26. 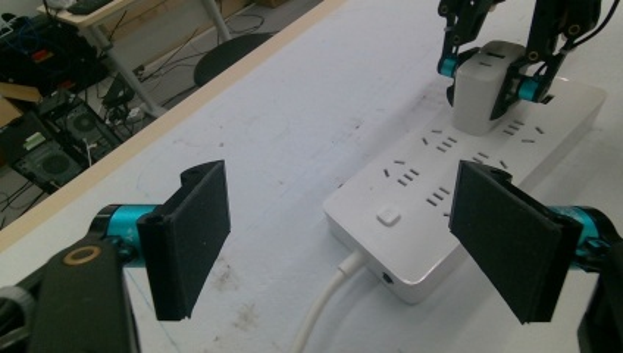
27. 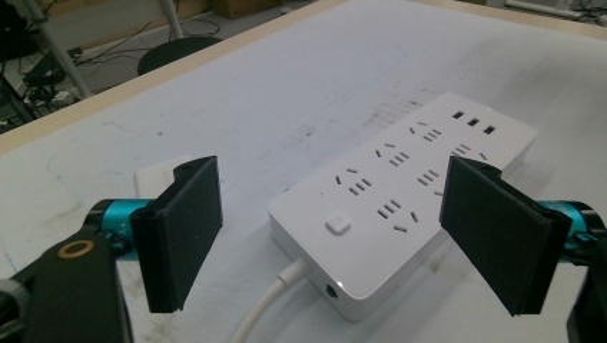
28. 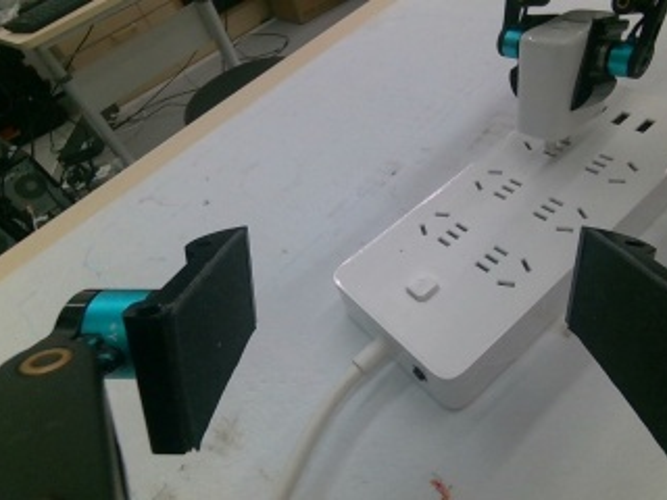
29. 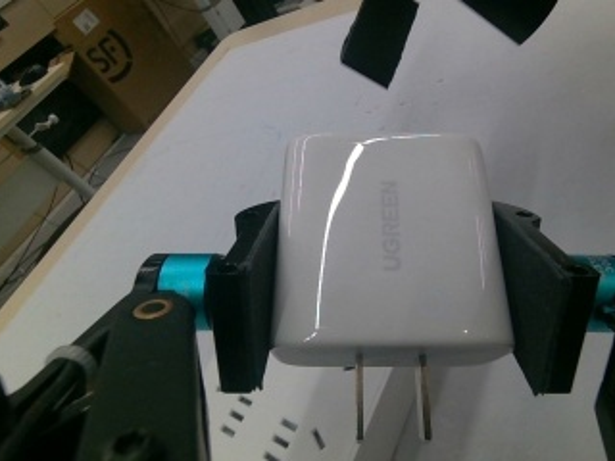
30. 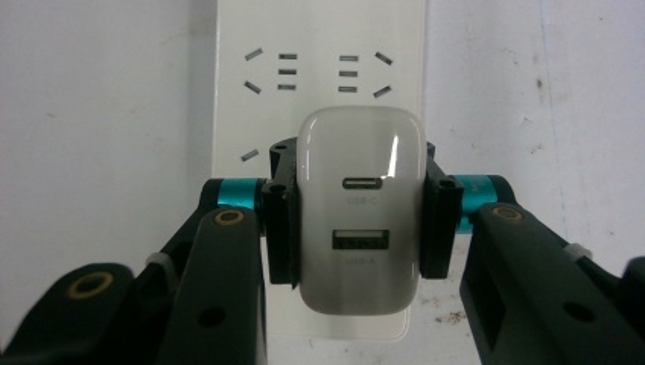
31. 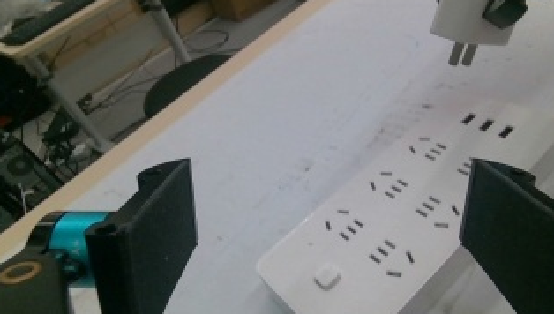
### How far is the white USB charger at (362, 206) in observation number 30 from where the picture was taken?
0.075 m.

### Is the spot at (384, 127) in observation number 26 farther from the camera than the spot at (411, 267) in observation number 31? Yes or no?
Yes.

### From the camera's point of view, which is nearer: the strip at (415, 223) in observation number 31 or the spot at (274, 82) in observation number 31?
The strip at (415, 223) in observation number 31.

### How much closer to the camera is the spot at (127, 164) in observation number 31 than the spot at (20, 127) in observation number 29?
1.146 m.

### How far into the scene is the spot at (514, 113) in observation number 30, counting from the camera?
0.163 m.

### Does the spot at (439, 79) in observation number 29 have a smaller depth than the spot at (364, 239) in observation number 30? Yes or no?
No.

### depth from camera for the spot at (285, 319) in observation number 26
0.211 m.

